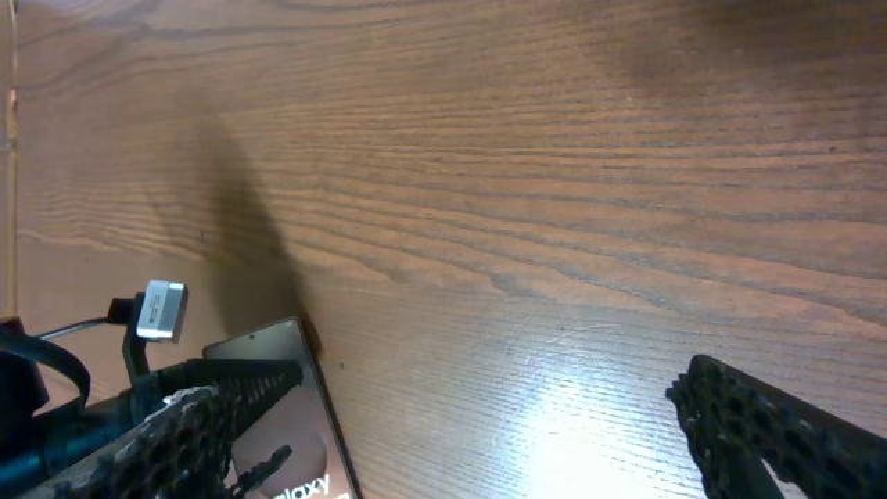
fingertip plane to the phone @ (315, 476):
176 mm.
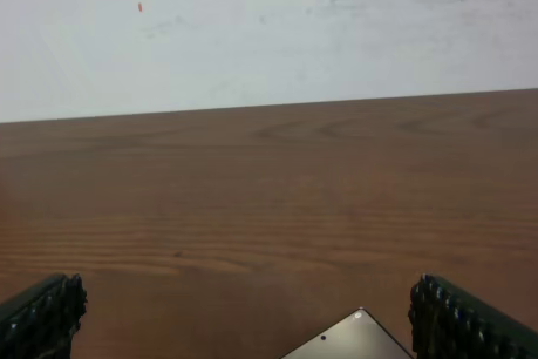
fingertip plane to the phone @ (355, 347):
96 mm.
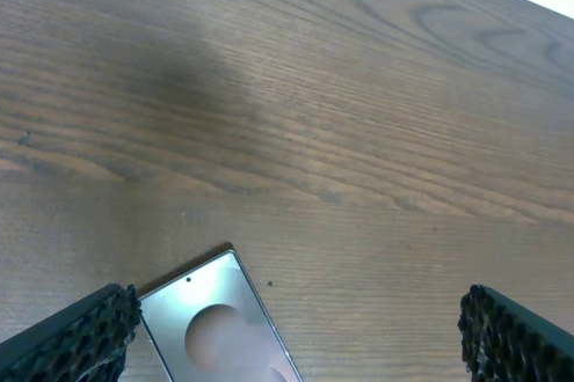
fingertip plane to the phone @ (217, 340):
115 mm.
